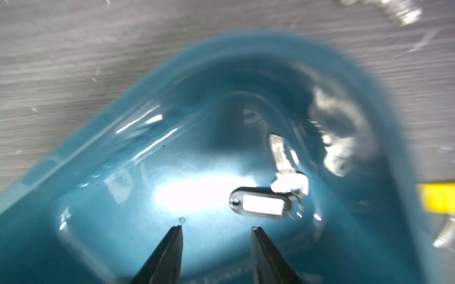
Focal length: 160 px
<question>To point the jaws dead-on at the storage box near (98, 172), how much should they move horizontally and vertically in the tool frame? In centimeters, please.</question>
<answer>left: 10.1, then up: 0.9</answer>
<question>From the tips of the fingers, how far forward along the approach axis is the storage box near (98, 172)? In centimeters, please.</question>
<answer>4.3</answer>
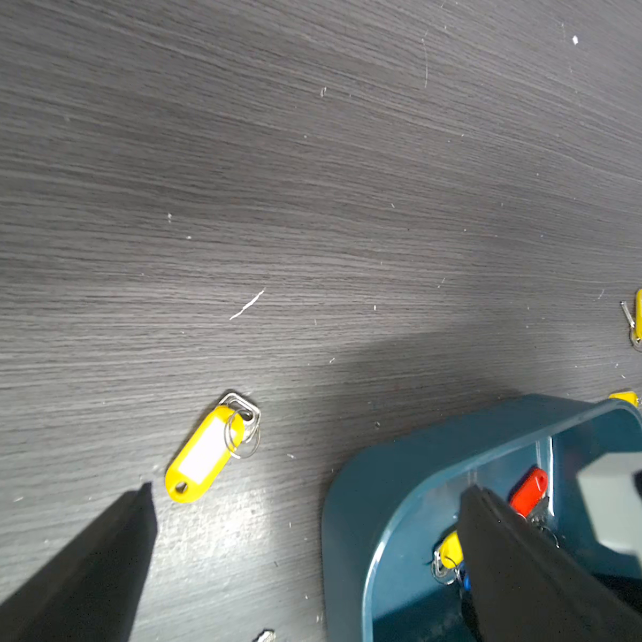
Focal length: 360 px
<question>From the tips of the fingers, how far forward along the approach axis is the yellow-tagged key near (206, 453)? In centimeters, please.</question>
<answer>7.0</answer>
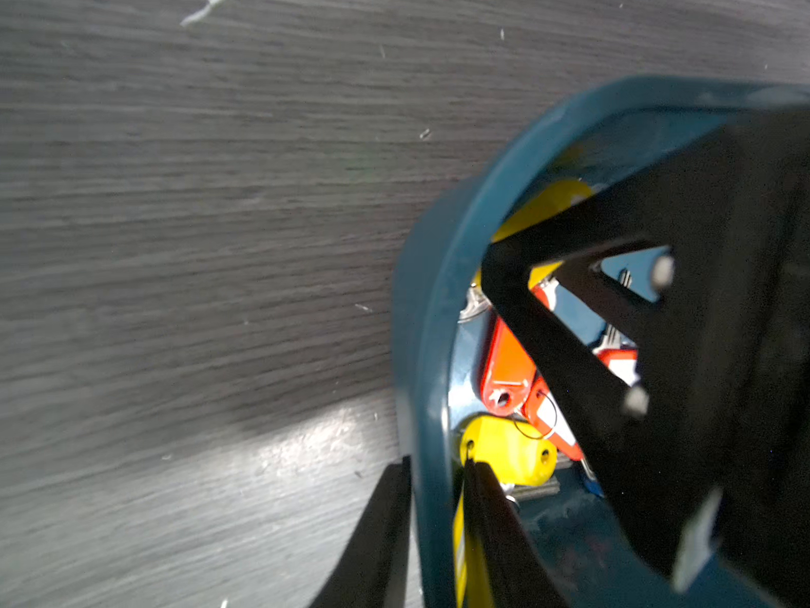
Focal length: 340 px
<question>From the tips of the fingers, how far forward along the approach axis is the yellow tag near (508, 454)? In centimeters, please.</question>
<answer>2.4</answer>
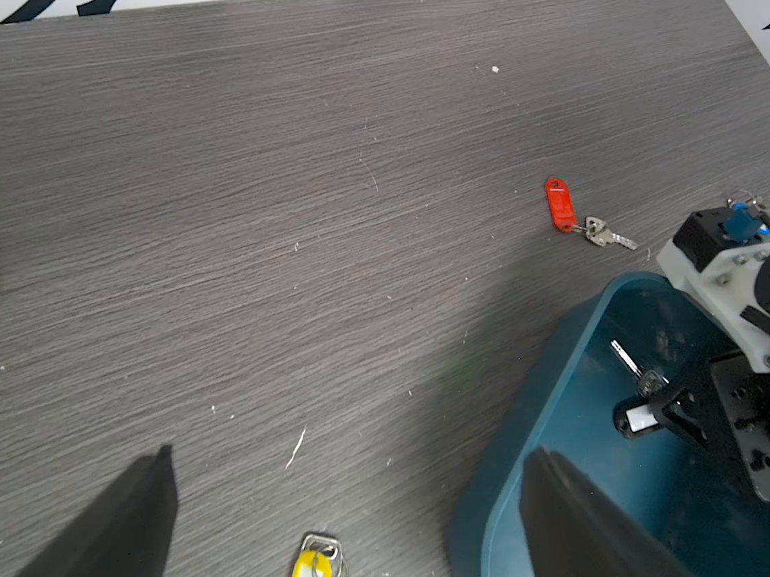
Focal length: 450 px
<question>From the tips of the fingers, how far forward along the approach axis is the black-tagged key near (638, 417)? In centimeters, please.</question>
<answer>16.2</answer>
